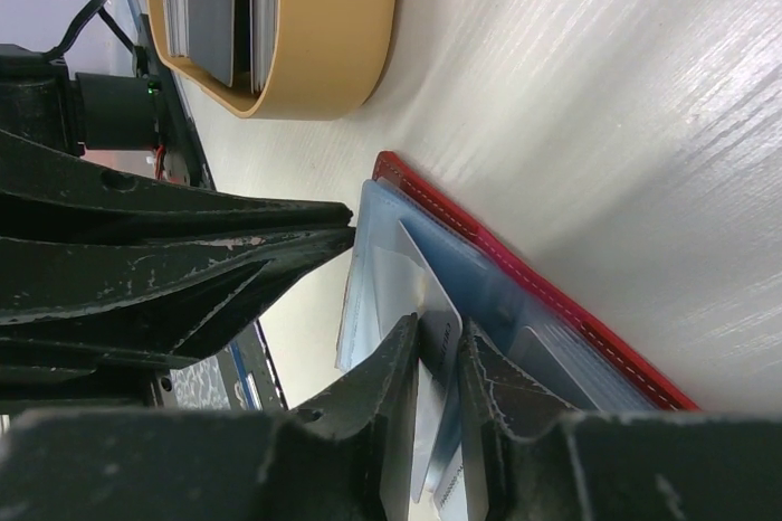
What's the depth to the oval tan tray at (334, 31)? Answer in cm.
Somewhere near 14.7 centimeters.
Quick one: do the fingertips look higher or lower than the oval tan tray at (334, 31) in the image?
In the image, the fingertips appear lower than the oval tan tray at (334, 31).
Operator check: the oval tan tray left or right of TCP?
My answer: left.
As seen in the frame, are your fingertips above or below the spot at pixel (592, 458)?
The fingertips appear above the spot at pixel (592, 458) in the frame.
